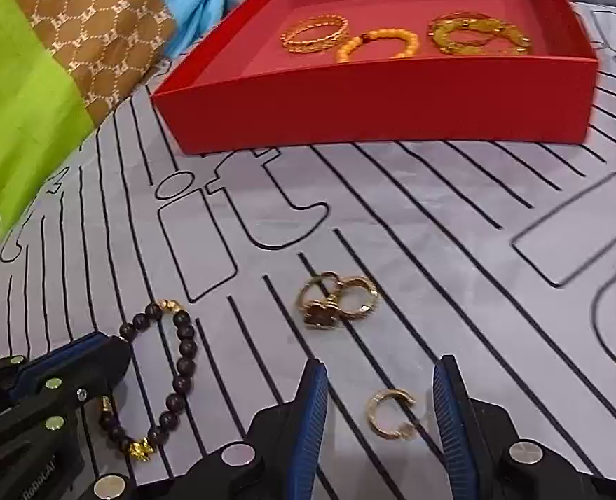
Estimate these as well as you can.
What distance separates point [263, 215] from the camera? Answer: 8.5 in.
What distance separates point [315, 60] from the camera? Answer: 12.1 in.
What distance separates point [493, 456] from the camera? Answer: 2.9 in.
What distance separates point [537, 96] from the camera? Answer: 6.7 in.
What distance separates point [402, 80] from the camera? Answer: 7.4 in.
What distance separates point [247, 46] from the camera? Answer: 13.0 in.
